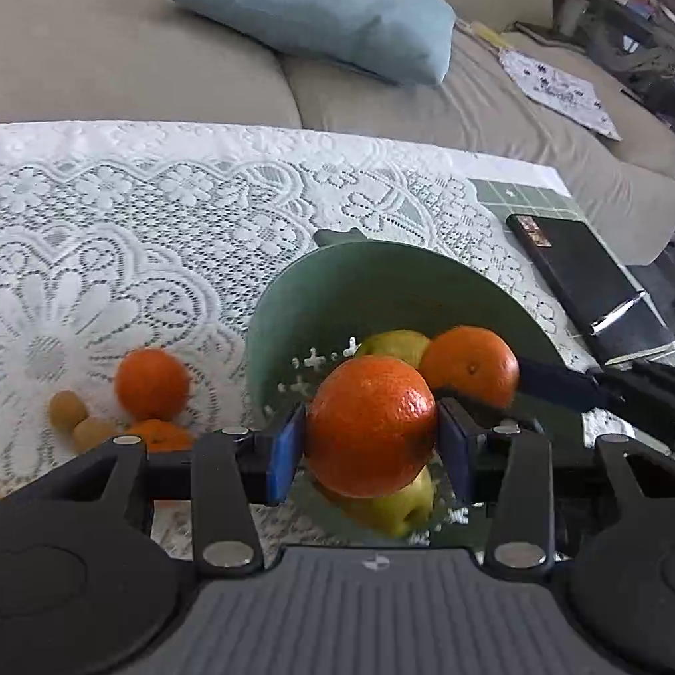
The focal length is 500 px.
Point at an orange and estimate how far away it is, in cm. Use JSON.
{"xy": [371, 416], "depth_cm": 13.4}
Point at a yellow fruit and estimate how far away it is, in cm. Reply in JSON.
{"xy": [396, 341], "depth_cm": 29.1}
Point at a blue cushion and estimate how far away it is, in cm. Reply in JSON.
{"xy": [319, 5], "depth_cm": 62.2}
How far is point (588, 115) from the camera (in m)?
1.018
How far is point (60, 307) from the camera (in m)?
0.283
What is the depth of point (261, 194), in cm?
43.5
